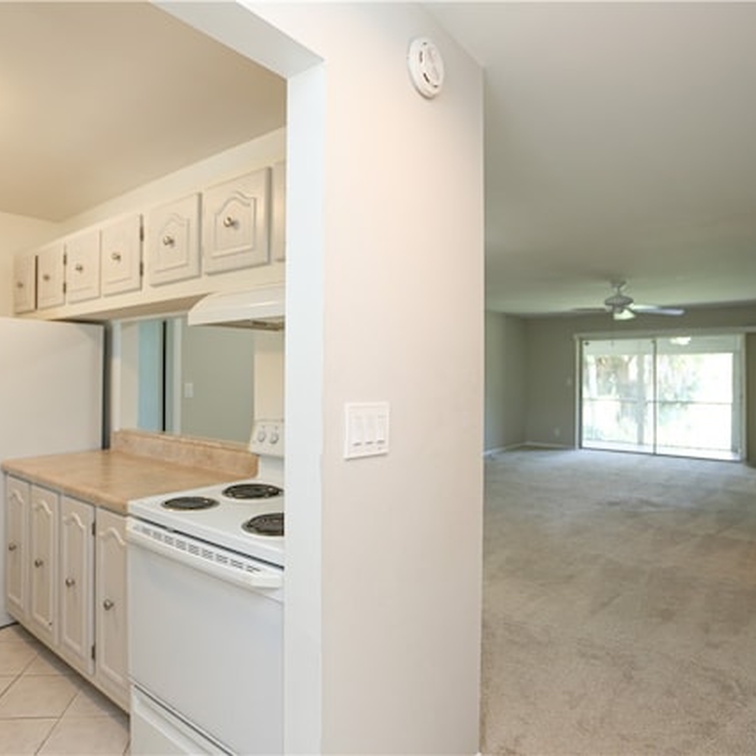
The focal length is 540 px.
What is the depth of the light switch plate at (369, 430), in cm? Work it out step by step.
Endpoints: (365, 402), (365, 457)
Actual size ≈ 13.7 cm
Size in the image = 457 − 402 = 55 px
Distance = focal length × actual size / size in the image = 540 × 13.7 / 55 = 134.5 cm
